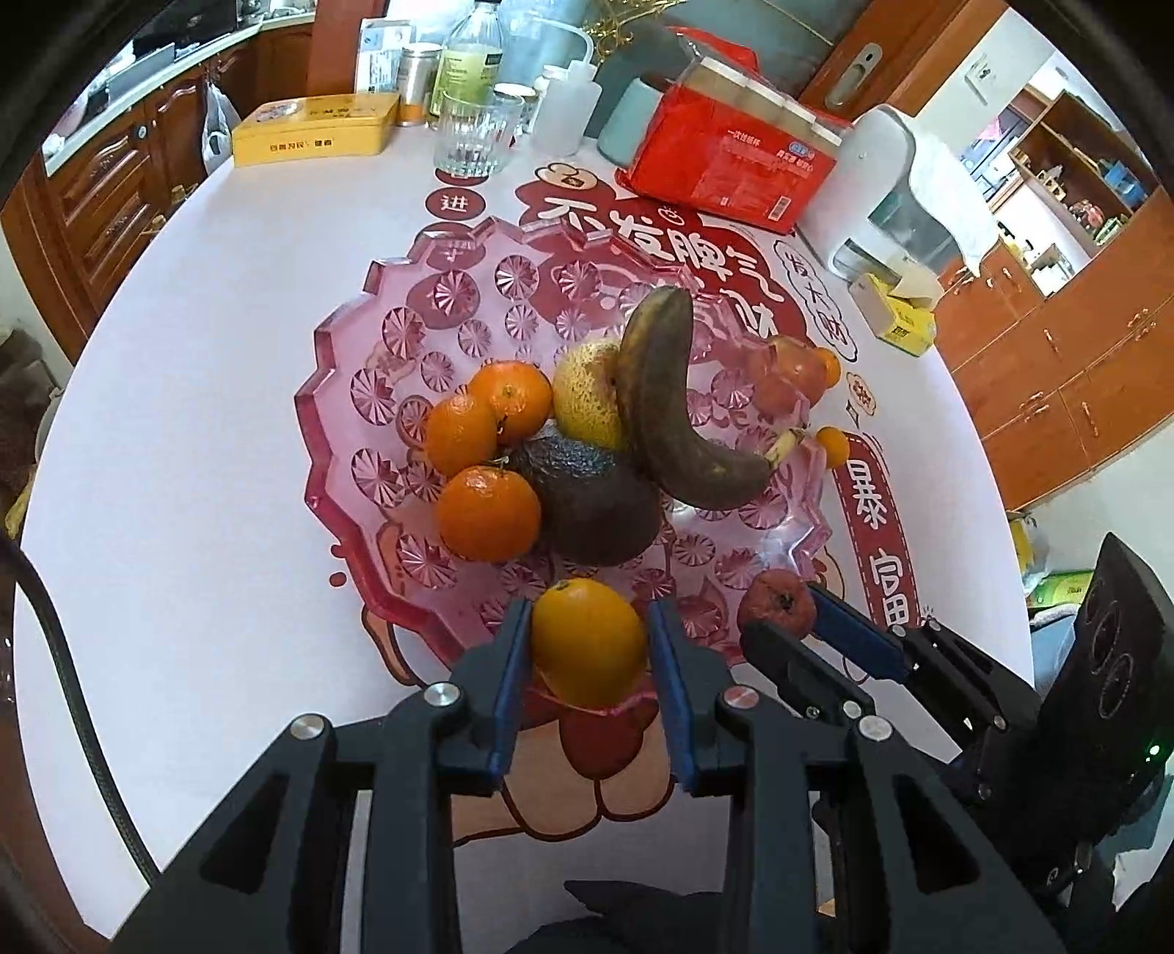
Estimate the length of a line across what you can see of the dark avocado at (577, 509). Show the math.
Actual span: about 5.4 cm
Edges: (560, 558), (600, 448)
Apparent span = sqrt((600 - 560)^2 + (558 - 448)^2) = 117 px
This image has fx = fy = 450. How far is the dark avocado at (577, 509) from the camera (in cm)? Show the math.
Depth = focal length * actual span / apparent span = 450 * 5.4 / 117 = 20.8 cm
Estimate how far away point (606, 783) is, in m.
0.200
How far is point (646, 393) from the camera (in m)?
0.182
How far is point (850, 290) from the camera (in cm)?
54.6
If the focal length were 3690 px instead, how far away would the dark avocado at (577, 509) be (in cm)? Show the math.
Depth = focal length * actual span / apparent span = 3690 * 5.4 / 117 = 170.3 cm
